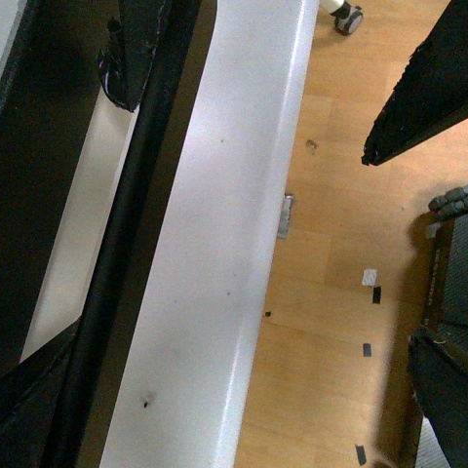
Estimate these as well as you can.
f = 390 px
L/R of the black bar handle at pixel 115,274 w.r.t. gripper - left
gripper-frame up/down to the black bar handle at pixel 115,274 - 1.0 inches up
